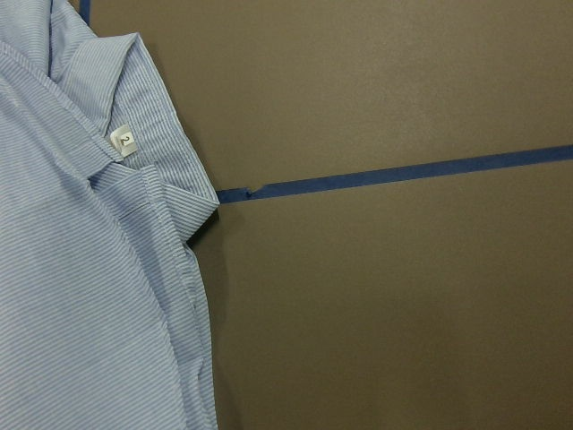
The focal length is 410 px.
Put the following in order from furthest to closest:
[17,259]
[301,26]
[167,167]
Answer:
1. [301,26]
2. [167,167]
3. [17,259]

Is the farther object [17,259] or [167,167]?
[167,167]

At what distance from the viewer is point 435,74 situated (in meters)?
0.297

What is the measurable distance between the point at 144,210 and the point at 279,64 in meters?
0.148

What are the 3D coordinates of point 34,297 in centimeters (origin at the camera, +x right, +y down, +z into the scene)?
(-15.5, 5.1, 25.3)

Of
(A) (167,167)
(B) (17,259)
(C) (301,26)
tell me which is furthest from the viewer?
(C) (301,26)

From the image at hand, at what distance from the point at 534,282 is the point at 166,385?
231 mm

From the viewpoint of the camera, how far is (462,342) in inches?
9.84

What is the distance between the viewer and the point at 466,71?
295 mm

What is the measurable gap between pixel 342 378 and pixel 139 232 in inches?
6.28

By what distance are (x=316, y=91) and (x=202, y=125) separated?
8.8 centimetres

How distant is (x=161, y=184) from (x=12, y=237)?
0.098 metres

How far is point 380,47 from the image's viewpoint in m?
0.308

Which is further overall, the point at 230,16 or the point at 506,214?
the point at 230,16

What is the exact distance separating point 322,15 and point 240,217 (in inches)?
6.71

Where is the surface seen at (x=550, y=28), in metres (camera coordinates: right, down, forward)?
(0.189, -0.134, 0.296)

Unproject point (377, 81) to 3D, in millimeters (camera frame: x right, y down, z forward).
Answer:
(65, -96, 301)

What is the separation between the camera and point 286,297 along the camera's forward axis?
0.881 feet

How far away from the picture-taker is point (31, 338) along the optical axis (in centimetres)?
24.4

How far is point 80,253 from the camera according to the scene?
268 millimetres

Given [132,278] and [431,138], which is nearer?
[132,278]

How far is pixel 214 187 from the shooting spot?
294 millimetres

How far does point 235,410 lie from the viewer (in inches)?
10.01
